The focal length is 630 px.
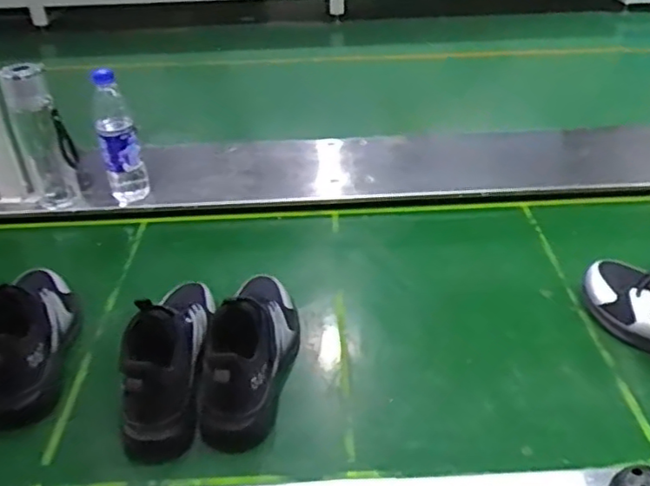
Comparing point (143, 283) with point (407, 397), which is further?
point (143, 283)

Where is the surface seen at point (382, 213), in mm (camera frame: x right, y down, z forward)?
(100, -52, 1090)

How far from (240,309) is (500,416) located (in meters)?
0.326

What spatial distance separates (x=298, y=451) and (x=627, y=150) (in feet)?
3.297

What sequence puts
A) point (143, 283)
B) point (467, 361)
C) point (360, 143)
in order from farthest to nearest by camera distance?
point (360, 143) > point (143, 283) > point (467, 361)

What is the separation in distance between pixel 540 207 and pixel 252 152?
0.538 meters

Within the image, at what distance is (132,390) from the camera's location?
632 millimetres

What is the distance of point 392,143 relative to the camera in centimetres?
132.1

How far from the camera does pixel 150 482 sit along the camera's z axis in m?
0.645

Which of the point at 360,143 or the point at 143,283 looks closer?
the point at 143,283

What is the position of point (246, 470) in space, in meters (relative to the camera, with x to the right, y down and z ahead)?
(-0.084, 0.243, 0.673)

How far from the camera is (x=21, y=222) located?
3.575 ft

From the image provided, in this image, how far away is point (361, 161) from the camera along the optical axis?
1.220 metres

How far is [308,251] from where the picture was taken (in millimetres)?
1002

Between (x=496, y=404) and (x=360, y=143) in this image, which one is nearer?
(x=496, y=404)

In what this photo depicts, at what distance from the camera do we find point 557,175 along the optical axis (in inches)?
53.10

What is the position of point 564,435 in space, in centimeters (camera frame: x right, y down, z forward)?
(26.8, 21.6, 70.7)

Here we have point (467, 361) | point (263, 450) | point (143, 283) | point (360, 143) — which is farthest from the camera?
point (360, 143)

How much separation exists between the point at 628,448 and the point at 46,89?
935 mm

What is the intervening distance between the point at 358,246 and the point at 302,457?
40.7 cm

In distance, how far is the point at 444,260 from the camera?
981 millimetres

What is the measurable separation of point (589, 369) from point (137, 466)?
55.5 centimetres

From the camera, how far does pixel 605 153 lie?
4.357 ft
